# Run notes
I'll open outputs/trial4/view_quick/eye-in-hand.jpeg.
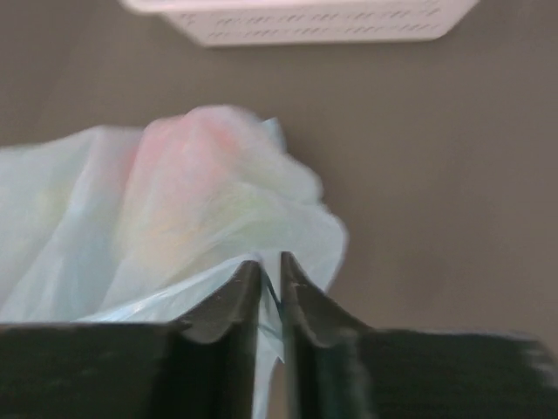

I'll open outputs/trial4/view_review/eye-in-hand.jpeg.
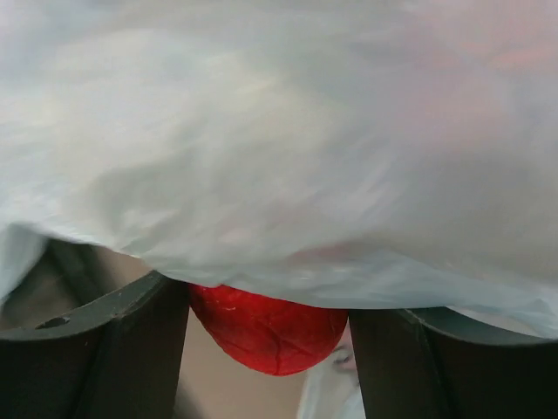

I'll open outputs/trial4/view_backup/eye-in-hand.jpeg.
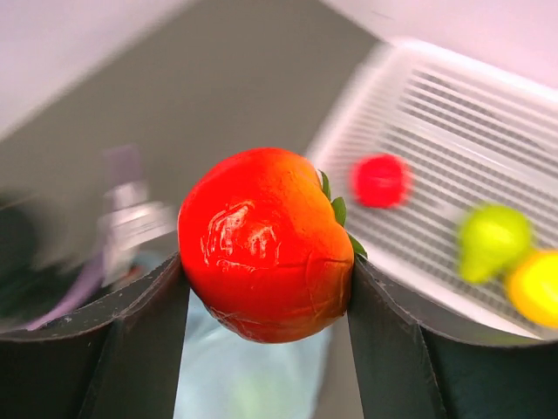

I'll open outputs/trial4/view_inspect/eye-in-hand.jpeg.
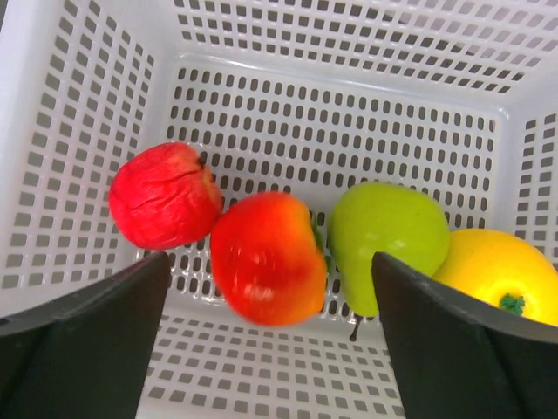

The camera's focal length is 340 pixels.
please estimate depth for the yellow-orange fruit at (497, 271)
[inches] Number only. 7.3
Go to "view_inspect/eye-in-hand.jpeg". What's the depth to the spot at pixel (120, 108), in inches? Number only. 8.9
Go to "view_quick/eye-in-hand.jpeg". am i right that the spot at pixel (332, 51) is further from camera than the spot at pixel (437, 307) yes
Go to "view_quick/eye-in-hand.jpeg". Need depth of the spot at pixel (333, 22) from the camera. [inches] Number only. 12.7
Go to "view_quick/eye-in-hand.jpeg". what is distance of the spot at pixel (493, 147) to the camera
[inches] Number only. 12.5
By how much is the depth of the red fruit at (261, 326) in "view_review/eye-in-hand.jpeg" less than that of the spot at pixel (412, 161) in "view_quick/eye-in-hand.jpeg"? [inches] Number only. 8.5
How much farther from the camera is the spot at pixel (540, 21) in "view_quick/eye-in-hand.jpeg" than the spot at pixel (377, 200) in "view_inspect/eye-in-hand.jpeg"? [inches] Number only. 5.5
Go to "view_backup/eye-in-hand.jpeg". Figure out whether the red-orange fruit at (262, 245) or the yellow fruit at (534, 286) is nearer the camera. red-orange fruit
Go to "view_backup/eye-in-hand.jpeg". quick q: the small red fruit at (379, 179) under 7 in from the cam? no
